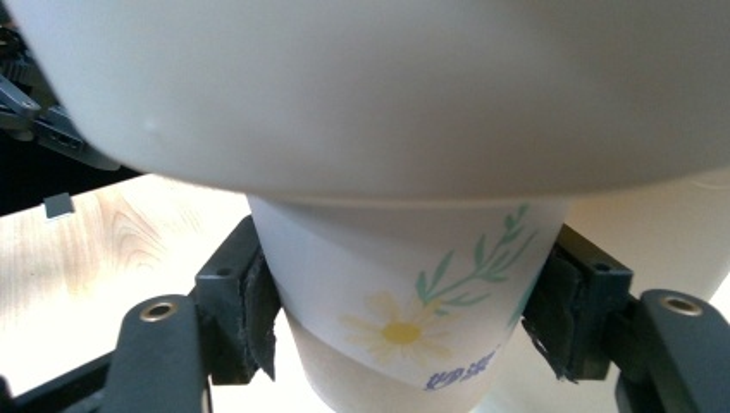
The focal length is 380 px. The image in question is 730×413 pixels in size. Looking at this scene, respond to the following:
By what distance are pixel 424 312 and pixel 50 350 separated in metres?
0.26

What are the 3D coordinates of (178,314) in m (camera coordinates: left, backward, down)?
(0.032, -0.064, 0.019)

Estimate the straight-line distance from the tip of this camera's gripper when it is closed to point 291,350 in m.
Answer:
0.13

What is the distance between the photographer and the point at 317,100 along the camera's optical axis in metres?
0.04

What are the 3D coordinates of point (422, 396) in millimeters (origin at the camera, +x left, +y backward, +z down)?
(-12, -78, 40)

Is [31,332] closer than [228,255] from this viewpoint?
No

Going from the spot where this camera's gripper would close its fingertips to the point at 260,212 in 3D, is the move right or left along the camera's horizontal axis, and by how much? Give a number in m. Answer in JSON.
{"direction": "left", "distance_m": 0.026}

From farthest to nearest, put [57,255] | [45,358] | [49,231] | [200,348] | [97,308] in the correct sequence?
[49,231] → [57,255] → [97,308] → [45,358] → [200,348]

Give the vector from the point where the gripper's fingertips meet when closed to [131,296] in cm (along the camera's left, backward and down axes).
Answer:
(16.7, -14.0, 5.5)

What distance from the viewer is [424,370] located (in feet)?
0.24

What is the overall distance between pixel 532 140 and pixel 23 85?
28.0 centimetres

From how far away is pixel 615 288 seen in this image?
0.225 ft

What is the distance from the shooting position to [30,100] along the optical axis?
20.4cm

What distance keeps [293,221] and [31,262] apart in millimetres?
340

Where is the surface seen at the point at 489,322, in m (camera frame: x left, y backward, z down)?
(-0.023, -0.069, 0.022)

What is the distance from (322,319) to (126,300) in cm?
23.9

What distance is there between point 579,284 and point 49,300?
31.7 cm

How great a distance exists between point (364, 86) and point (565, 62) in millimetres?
20

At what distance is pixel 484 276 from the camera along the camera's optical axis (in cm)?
6.0

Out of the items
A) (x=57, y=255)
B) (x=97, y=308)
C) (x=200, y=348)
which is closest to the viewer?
(x=200, y=348)

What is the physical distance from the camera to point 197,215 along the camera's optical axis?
334mm

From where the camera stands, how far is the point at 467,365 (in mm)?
75

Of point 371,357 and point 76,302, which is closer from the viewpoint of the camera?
point 371,357

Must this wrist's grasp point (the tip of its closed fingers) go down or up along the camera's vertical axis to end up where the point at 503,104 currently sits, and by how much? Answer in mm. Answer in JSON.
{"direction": "up", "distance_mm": 17}

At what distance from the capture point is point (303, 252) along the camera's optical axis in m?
0.06

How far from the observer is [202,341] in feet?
0.20
